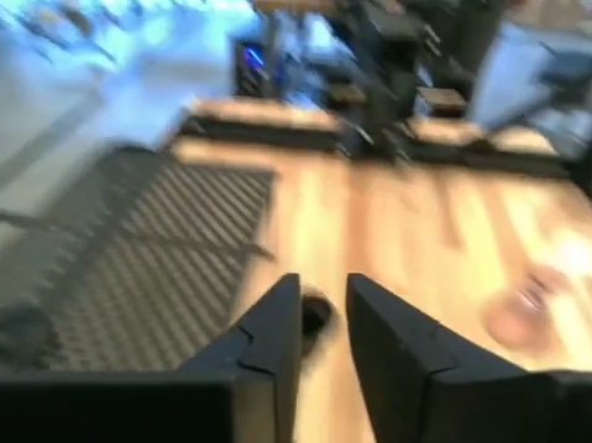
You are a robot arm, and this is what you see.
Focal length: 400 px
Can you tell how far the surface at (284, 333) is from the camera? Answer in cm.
7.1 centimeters

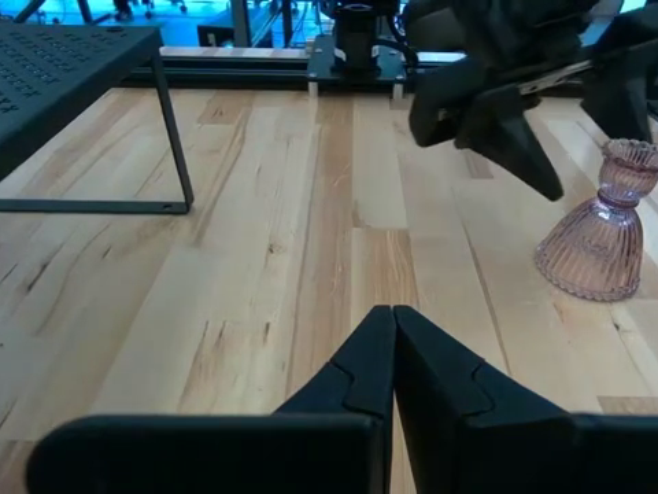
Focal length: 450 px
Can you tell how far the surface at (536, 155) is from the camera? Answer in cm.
27.9 centimeters

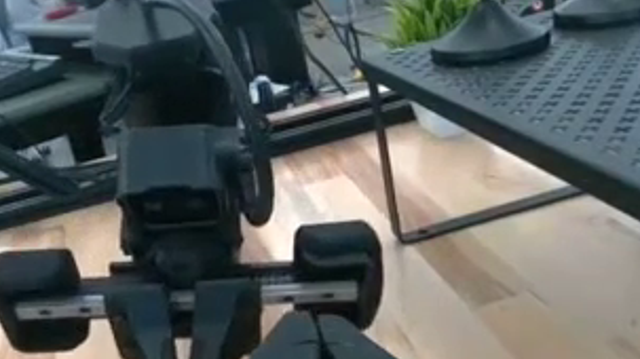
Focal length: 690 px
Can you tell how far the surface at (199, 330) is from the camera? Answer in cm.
30.8 centimeters

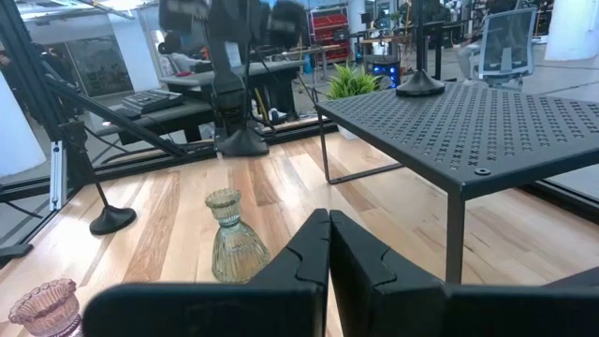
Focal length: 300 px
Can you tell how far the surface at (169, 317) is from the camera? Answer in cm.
3.5 centimeters

